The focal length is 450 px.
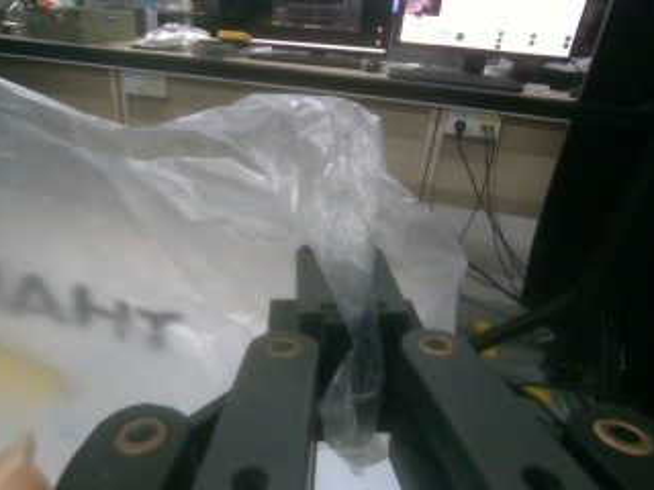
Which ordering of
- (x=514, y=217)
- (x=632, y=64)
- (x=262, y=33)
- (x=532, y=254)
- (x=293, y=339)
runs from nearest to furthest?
(x=293, y=339)
(x=632, y=64)
(x=532, y=254)
(x=514, y=217)
(x=262, y=33)

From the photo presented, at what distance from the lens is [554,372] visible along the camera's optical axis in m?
1.35

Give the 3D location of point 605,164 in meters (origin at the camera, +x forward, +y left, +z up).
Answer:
(1.164, -0.700, 0.204)

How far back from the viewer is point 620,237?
1.13 metres

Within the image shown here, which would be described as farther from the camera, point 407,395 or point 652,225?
point 652,225

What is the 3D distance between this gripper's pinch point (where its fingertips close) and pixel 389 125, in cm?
159.0

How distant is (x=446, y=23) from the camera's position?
5.484 feet

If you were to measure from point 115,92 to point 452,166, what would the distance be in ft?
4.26

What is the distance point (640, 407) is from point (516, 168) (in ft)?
2.65

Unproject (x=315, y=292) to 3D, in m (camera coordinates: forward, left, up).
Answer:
(0.091, 0.002, -0.010)

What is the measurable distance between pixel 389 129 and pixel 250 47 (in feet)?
2.21

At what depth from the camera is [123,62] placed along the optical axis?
1304mm

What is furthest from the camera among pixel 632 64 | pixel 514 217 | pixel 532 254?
pixel 514 217

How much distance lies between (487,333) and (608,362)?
12.17 inches

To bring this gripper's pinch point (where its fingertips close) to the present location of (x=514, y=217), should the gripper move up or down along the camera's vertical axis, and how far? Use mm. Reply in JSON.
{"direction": "up", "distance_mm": 108}

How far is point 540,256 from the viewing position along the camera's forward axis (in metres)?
1.36

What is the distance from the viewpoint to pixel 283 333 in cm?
7.7

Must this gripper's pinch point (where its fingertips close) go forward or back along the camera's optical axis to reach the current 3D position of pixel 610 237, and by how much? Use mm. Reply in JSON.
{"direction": "forward", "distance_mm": 1058}

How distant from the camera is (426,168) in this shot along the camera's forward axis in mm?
1679

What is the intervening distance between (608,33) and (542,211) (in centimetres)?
46.7

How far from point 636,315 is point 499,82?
2.903 ft

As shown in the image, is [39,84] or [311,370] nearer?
[311,370]

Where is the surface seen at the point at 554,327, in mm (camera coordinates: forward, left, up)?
(1352, -668, -244)

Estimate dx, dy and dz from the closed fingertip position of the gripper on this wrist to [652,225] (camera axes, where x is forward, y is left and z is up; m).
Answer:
(0.985, -0.766, 0.053)

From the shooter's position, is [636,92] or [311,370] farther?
[636,92]

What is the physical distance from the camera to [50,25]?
1589 mm

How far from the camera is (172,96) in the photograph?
1634 millimetres
